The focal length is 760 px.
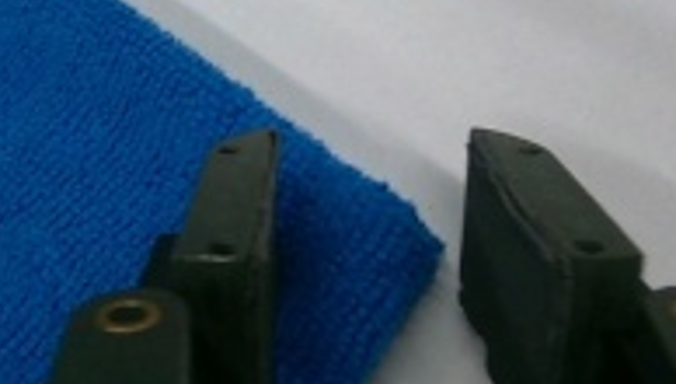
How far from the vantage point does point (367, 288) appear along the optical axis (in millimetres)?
93

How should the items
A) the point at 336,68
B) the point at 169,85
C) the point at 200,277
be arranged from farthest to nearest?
the point at 336,68
the point at 169,85
the point at 200,277

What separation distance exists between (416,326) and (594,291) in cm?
3.5

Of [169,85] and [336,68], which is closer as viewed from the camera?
[169,85]

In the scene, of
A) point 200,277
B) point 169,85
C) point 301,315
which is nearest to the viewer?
point 200,277

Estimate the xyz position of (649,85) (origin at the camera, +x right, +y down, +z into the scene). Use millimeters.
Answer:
(49, -17, 121)

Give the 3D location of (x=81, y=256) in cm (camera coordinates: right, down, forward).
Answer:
(-3.5, 0.9, 10.1)

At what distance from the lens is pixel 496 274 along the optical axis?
8.5 centimetres

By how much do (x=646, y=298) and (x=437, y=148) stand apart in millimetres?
57

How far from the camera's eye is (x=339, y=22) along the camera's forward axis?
13.7 cm

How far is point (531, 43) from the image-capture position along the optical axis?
0.421ft

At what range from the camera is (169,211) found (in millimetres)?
102

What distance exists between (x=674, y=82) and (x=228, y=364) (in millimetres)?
86

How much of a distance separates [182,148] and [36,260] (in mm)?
25

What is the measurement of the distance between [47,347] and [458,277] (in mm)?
53

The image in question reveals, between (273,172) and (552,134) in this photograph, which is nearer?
(273,172)

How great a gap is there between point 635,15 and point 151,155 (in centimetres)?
8.2

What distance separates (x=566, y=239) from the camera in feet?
0.236

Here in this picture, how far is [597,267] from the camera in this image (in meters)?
0.069

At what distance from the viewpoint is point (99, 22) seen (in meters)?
0.126

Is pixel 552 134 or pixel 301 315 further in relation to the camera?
pixel 552 134

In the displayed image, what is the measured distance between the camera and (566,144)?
12.0 centimetres

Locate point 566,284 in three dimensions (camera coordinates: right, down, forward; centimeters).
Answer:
(2.1, 0.8, 7.0)
